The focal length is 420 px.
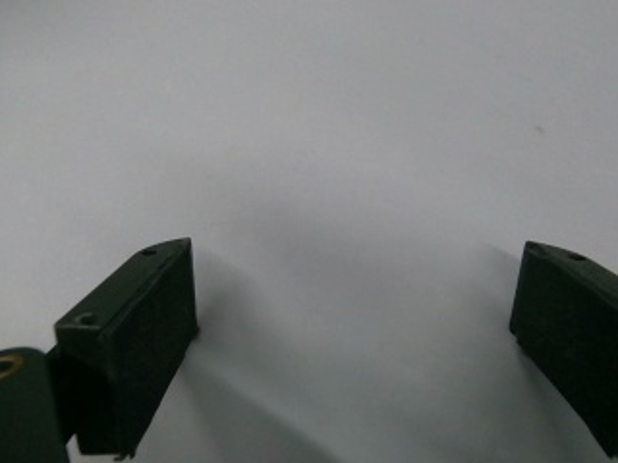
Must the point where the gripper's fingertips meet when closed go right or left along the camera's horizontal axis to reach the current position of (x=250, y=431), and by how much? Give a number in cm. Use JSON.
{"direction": "left", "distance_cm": 2.3}

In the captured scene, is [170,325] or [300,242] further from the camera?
[300,242]

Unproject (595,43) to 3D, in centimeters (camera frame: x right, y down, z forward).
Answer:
(10.3, -6.8, 14.9)

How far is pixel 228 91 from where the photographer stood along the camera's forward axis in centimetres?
13.9

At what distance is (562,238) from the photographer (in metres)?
0.113

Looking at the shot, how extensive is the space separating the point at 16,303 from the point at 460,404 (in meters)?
0.111

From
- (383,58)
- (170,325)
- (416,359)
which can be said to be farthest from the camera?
(383,58)

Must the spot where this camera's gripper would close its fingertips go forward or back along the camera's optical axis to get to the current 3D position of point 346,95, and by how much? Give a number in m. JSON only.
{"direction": "forward", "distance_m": 0.026}

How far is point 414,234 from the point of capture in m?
0.114

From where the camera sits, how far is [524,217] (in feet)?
0.380

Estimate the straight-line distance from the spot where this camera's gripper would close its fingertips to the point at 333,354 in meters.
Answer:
0.026

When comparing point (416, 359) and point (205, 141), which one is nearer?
point (416, 359)

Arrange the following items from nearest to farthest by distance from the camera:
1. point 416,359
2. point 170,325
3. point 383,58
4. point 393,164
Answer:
1. point 170,325
2. point 416,359
3. point 393,164
4. point 383,58

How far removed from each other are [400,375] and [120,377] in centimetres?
6.2

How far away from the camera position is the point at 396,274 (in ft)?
0.356

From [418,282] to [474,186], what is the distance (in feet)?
0.116

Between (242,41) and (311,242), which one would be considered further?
(242,41)

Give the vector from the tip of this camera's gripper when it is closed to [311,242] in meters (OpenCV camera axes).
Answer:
(-0.009, -0.004, 0.001)

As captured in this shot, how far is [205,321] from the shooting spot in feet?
0.340

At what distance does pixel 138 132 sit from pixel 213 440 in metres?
0.093

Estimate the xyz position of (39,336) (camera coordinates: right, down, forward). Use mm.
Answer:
(-65, 25, 101)

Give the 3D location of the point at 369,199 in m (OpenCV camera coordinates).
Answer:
(0.017, -0.009, 0.119)

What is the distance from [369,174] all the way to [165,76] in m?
0.079

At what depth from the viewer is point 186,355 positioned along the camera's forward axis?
0.100 meters

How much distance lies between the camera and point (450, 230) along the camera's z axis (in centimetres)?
11.4

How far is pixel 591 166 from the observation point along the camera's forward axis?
12.3 centimetres

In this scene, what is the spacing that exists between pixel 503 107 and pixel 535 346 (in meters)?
0.082
